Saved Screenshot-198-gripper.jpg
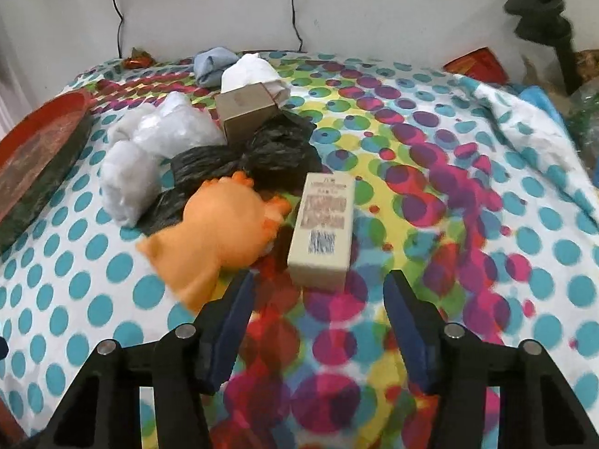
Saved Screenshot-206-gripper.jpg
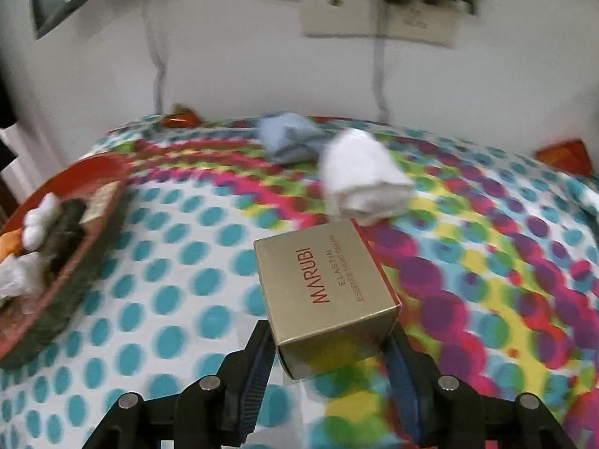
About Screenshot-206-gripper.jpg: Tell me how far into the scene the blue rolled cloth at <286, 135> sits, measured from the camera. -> About 23.9 cm
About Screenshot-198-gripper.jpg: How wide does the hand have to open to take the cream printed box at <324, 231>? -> About 2.9 cm
